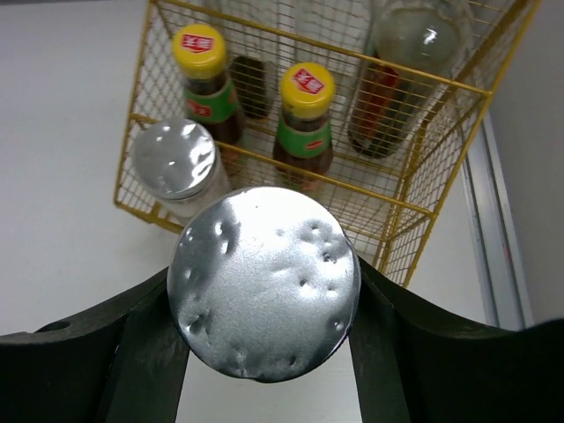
how wide the sauce bottle located at 198,46 is?
3.3cm
Give the depth of the sauce bottle located at 198,46 relative to the camera.
20.9cm
